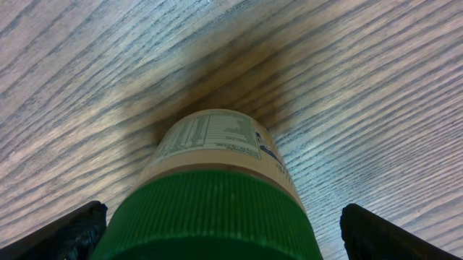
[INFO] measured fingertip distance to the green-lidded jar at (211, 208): 4 centimetres
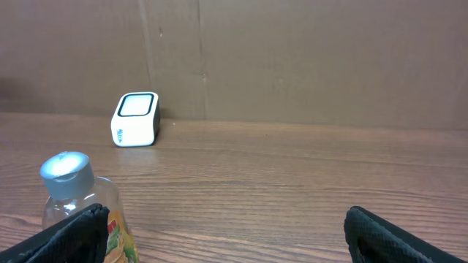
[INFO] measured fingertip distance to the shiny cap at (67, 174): 14 centimetres
